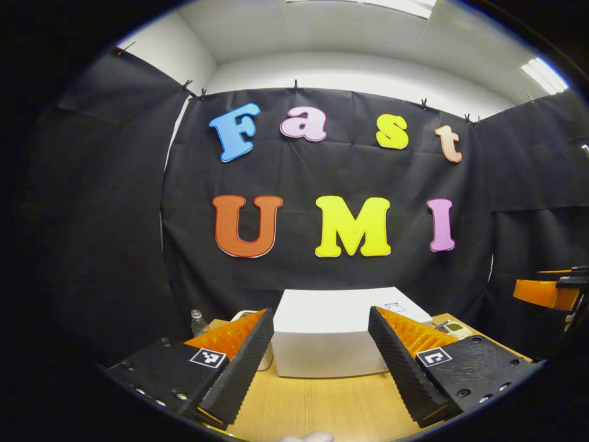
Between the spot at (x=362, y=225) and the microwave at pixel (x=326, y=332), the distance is 0.573 metres.
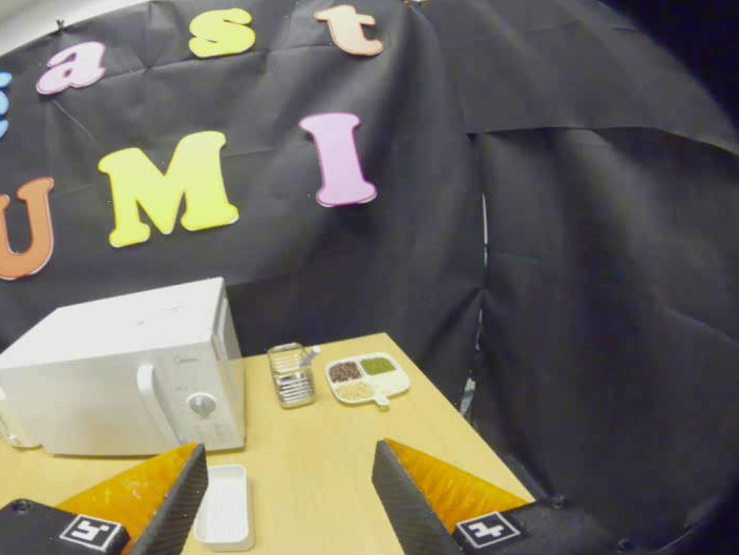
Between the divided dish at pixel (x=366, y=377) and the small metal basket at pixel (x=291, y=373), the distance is 0.166 metres.
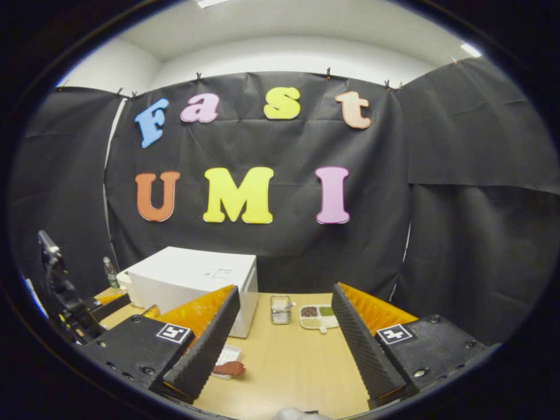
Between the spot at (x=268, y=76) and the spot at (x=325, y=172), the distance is 0.757 metres.
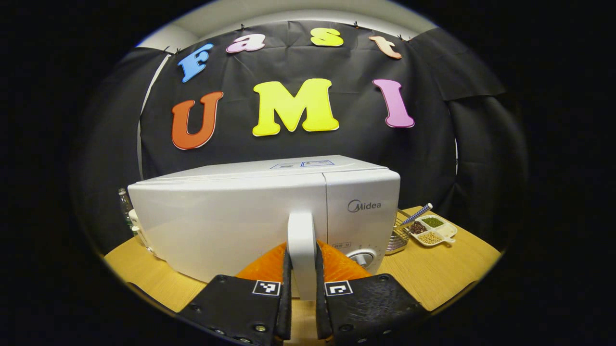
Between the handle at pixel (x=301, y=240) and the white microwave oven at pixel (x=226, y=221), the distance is 0.075 metres.
